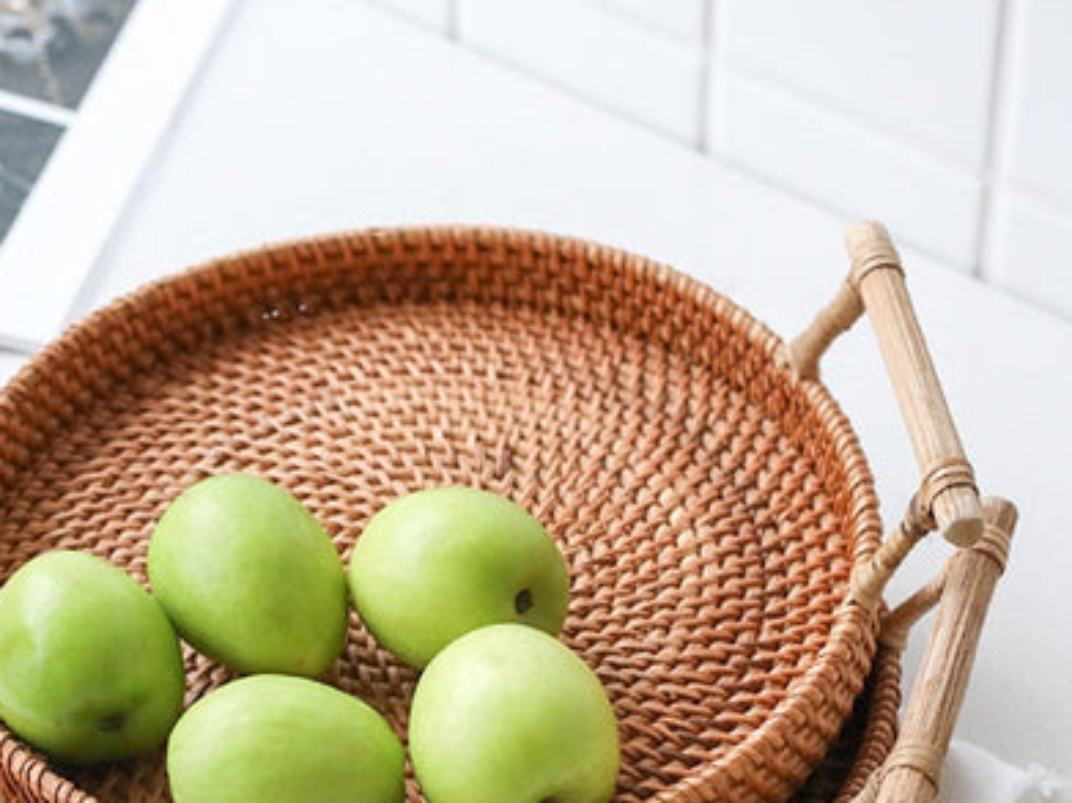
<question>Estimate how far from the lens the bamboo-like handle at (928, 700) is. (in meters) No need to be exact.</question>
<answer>Roughly 0.87 meters from the viewpoint.</answer>
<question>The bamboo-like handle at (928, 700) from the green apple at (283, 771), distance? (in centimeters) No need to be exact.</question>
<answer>Close to 15 centimeters.</answer>
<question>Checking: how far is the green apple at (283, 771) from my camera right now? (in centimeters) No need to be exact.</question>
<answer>Approximately 86 centimeters.</answer>
